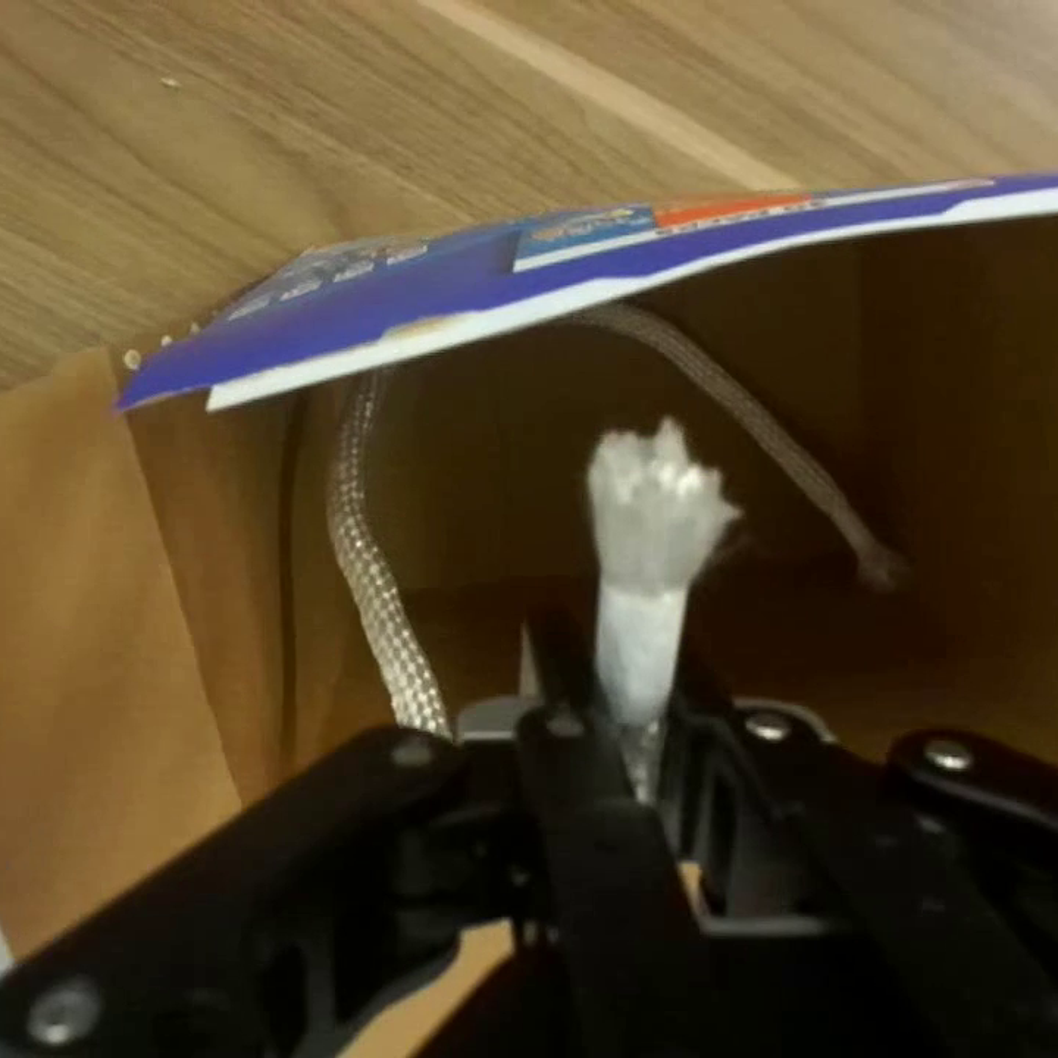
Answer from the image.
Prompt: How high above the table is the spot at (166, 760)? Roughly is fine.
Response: 24 centimetres

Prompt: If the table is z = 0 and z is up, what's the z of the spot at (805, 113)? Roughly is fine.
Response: 0 centimetres

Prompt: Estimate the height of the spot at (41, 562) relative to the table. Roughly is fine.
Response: 26 centimetres

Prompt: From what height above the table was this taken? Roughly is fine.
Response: 49 centimetres

